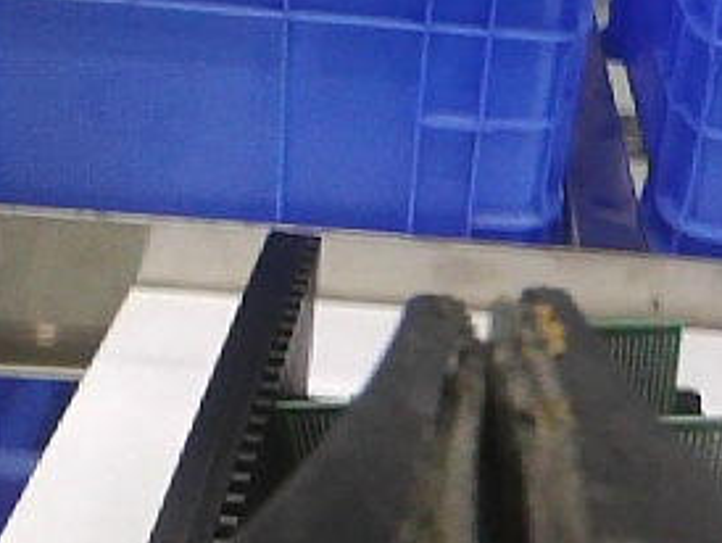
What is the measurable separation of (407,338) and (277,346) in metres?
0.315

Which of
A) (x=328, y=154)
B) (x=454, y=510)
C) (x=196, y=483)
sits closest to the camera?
(x=454, y=510)

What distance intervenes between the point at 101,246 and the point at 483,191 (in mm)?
188

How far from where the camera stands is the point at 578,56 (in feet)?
1.957

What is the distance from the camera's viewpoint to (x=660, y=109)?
2.197ft

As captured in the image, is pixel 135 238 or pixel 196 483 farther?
pixel 135 238

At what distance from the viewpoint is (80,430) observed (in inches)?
21.45

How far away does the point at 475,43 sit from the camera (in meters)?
0.581

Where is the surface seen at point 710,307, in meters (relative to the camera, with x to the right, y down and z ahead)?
(0.175, 0.019, 0.646)

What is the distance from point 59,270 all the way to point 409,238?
0.567 ft

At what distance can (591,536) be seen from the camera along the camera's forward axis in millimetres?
81

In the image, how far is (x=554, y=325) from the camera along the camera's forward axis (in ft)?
0.387

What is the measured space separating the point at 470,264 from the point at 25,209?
0.716 feet

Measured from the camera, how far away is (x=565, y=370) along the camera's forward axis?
0.108 meters

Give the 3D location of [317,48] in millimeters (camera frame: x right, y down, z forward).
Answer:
(-21, -102, 591)

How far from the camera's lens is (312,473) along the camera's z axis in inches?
3.66

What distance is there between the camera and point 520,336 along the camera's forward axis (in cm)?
11.7

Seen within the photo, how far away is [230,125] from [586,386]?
0.527m

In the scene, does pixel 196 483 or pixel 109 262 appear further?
pixel 109 262

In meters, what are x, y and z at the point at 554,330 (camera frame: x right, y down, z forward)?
(0.017, 0.005, 0.116)

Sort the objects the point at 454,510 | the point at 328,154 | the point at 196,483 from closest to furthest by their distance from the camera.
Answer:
1. the point at 454,510
2. the point at 196,483
3. the point at 328,154

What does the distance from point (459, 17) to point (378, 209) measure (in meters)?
0.115
